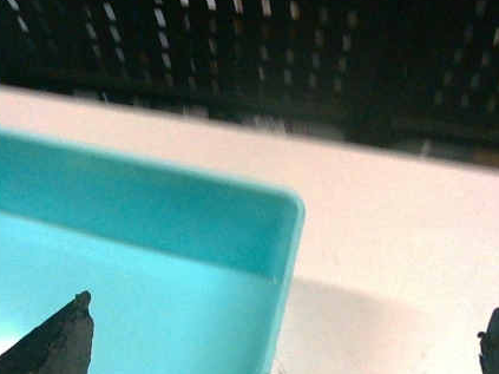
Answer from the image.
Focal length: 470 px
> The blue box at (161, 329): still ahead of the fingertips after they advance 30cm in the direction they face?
No.
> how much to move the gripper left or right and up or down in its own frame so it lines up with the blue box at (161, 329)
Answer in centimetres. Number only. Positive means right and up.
[-6.8, -15.7]
